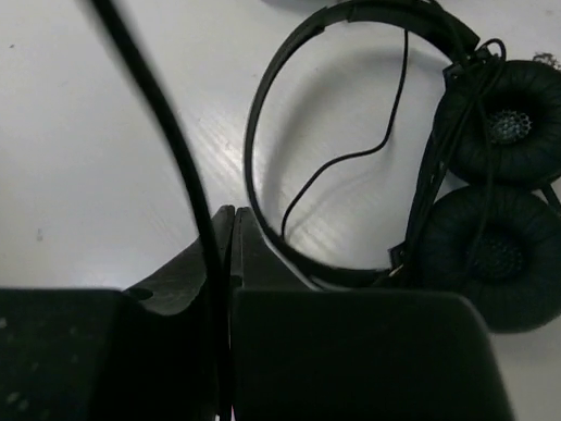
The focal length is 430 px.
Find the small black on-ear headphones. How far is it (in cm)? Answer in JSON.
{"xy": [495, 244], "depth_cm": 19.2}
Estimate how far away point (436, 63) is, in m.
0.27
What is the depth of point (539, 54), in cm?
25.5
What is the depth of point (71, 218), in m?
0.28
